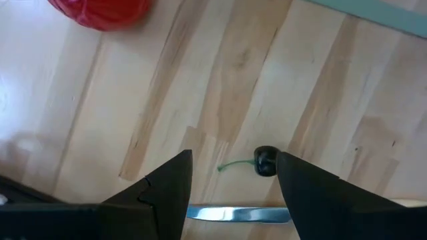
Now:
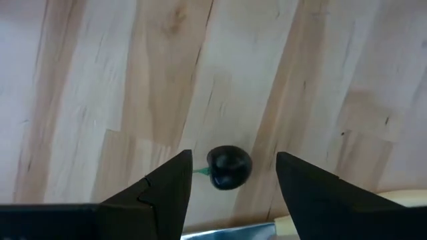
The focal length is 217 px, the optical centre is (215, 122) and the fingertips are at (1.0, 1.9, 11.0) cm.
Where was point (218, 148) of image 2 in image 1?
[262, 146]
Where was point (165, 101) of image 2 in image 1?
[229, 111]
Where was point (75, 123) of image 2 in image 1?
[168, 120]
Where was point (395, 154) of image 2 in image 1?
[399, 170]
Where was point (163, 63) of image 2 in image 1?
[231, 86]
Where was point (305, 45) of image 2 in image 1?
[332, 83]
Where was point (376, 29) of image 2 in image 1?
[387, 76]
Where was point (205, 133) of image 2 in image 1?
[254, 136]
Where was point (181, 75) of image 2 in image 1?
[242, 96]
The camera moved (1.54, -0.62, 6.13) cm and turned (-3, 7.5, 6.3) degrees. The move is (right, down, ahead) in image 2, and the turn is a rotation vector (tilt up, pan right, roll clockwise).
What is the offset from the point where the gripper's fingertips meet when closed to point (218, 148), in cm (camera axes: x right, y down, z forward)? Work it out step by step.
Same point in image 1: (262, 146)
Lens distortion: small
Corrected for the turn = (262, 146) rotated by (3, -7.5, -6.3) degrees = (235, 131)
Shift in x = 235 − 218 = 17 px
Pixels from centre = 235 − 215 = 20 px
Depth = (focal length × move right − pixels from centre × move ahead) ÷ shift = (217 × 1.54 − 20 × 6.13) ÷ 17 = (334.18 − 122.6) ÷ 17 = 211.58 ÷ 17 = 12.4 cm
Right of the camera = (x − centre x) × depth ÷ focal length = (218 − 215) × 12.4 ÷ 217 = 0.2 cm
Down from the camera = (y − centre y) × depth ÷ focal length = (148 − 122) × 12.4 ÷ 217 = 1.5 cm
Offset = (right, down, depth) − fingertips = (0.2, 1.5, 12.4) − (1.0, 1.9, 11.0) = (-0.8, -0.4, 1.4) cm
Would the fingertips close on that exact spot? maybe
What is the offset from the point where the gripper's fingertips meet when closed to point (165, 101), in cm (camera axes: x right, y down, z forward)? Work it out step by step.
Same point in image 1: (229, 111)
Lens distortion: small
Corrected for the turn = (229, 111) rotated by (3, -7.5, -6.3) degrees = (199, 100)
Shift in x = 199 − 165 = 34 px
Pixels from centre = 199 − 215 = -16 px
Depth = (focal length × move right − pixels from centre × move ahead) ÷ shift = (217 × 1.54 − (-16) × 6.13) ÷ 34 = (334.18 − (-98.08)) ÷ 34 = 432.26 ÷ 34 = 12.7 cm
Right of the camera = (x − centre x) × depth ÷ focal length = (165 − 215) × 12.7 ÷ 217 = -2.9 cm
Down from the camera = (y − centre y) × depth ÷ focal length = (101 − 122) × 12.7 ÷ 217 = -1.2 cm
Offset = (right, down, depth) − fingertips = (-2.9, -1.2, 12.7) − (1.0, 1.9, 11.0) = (-3.9, -3.1, 1.7) cm
Would the fingertips close on that exact spot? no
